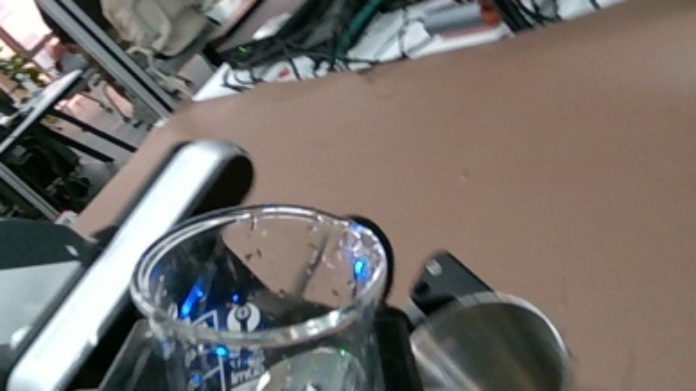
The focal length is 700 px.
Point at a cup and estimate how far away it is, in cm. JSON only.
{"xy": [261, 296], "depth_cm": 16.3}
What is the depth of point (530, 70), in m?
0.591
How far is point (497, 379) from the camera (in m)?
0.190
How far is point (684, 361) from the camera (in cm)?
31.6
